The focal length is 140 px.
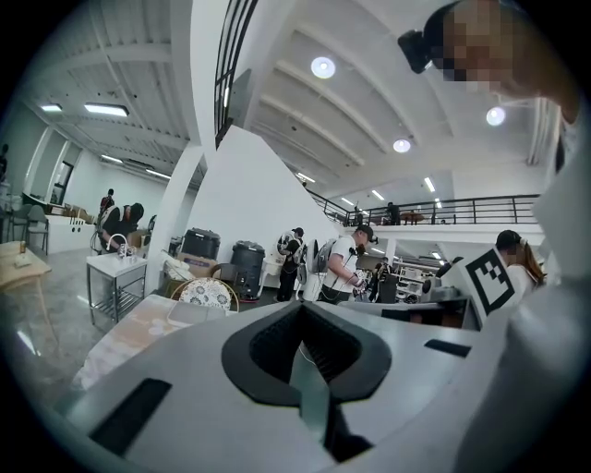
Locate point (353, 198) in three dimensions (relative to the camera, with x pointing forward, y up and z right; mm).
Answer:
(7489, 2068, 3202)

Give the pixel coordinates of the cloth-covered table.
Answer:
[129, 333]

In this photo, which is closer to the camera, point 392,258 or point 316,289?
point 316,289

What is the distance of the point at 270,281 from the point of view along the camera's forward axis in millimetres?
3148

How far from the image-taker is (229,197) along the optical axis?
266.5 centimetres

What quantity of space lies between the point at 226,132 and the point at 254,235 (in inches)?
96.90

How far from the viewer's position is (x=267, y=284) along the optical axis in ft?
10.233

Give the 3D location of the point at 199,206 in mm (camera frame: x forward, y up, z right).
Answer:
(2406, 553, -1914)

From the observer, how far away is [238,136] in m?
2.672

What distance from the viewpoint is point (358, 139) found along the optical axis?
470.0 centimetres

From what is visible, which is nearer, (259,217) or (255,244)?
(255,244)

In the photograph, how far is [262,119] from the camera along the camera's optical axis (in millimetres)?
4593

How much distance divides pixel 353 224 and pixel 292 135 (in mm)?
4801

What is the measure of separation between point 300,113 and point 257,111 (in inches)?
65.95

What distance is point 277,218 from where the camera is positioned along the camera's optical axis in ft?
10.425

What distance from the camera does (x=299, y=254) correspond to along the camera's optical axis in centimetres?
277.0

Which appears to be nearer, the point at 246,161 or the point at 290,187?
the point at 246,161

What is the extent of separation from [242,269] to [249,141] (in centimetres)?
280.9
